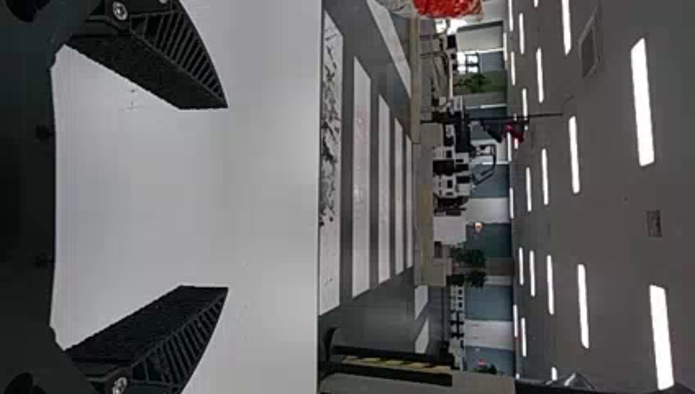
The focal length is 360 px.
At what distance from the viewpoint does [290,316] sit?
1.791 ft

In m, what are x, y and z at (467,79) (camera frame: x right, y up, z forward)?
(4.025, 4.058, 12.441)

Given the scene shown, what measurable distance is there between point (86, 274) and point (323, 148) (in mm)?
2383

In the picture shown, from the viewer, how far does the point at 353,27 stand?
3.38 metres

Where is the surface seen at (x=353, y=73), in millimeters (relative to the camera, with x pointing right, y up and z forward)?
(1, 1149, 3340)

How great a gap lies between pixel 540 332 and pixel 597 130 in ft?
19.85

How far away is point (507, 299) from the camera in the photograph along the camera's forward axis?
12623 mm

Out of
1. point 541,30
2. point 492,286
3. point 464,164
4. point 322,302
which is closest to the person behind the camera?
point 322,302

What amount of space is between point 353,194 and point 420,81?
170.84 inches

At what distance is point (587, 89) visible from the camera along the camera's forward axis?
16.870 feet

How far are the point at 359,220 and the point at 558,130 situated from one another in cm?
539.4

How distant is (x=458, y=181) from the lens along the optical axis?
959.4 cm

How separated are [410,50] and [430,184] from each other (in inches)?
111.33

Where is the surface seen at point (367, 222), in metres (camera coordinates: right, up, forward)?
(0.153, -0.277, 3.662)

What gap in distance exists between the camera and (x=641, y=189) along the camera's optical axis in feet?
11.75

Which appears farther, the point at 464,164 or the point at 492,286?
the point at 492,286

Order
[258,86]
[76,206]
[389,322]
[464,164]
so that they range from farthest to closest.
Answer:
[464,164] → [389,322] → [258,86] → [76,206]

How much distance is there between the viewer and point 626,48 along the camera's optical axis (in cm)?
386.1

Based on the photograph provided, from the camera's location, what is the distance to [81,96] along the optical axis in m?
0.27

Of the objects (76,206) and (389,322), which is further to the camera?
(389,322)

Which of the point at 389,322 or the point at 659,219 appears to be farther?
the point at 389,322

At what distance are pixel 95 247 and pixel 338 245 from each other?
8.559 ft

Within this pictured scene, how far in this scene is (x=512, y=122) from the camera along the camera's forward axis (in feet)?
20.24
